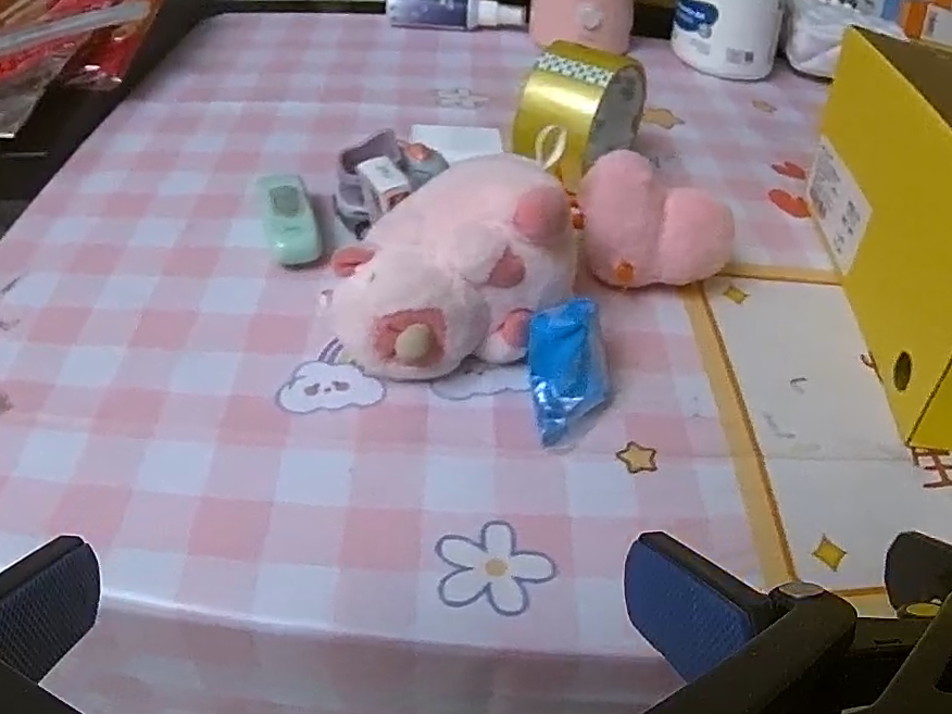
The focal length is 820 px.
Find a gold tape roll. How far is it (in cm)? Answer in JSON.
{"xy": [580, 102], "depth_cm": 39.3}
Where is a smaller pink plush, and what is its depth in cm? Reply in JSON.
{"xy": [656, 222], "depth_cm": 35.1}
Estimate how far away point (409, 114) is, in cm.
52.8
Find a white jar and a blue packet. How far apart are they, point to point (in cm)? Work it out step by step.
White jar: pixel (733, 10), depth ≈ 56.1 cm
Blue packet: pixel (566, 379), depth ≈ 30.1 cm
Gap in the image plane ≈ 35.3 cm
Depth gap = 56.1 − 30.1 = 26.0 cm
Distance = √(gap in the image plane² + depth gap²) = √(35.3² + 26.0²) = 43.8 cm
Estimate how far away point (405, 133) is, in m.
0.51
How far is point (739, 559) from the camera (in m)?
0.26
